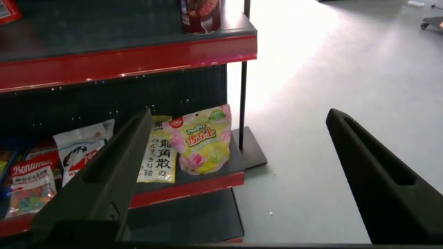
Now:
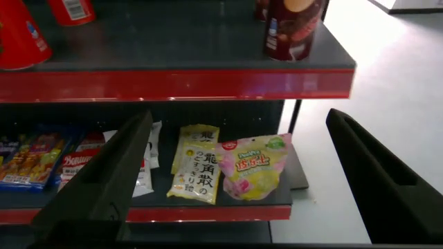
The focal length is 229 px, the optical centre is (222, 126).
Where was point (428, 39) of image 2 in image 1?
[352, 20]
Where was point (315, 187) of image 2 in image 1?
[273, 161]
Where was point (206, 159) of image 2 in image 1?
[162, 145]
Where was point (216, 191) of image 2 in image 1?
[174, 171]
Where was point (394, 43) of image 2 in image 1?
[326, 26]
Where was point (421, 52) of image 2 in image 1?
[348, 32]
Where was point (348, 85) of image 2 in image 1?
[255, 48]
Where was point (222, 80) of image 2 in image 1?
[148, 55]
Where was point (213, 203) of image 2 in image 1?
[173, 181]
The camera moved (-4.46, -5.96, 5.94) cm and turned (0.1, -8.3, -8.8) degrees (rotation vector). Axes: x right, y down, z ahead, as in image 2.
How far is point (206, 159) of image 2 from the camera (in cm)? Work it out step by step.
Match in image 1: (162, 145)
Lens distortion: small
Without the rotation = (162, 145) rotated by (-0.1, 8.3, 8.8) degrees = (194, 138)
Shift in y = 138 - 159 = -21 px
Pixels from centre = 138 - 126 = 12 px
Depth = (focal length · move down - pixels from centre · move ahead) / shift = (229 · (-5.96) - 12 · 5.94) / (-21) = (-1364.84 - 71.28) / (-21) = -1436.12 / (-21) = 68.4 cm
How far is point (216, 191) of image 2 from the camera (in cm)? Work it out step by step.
Match in image 1: (174, 171)
Lens distortion: small
Without the rotation = (174, 171) rotated by (-0.1, 8.3, 8.8) degrees = (202, 165)
Shift in y = 165 - 191 = -26 px
Pixels from centre = 165 - 126 = 39 px
Depth = (focal length · move down - pixels from centre · move ahead) / shift = (229 · (-5.96) - 39 · 5.94) / (-26) = (-1364.84 - 231.66) / (-26) = -1596.5 / (-26) = 61.4 cm
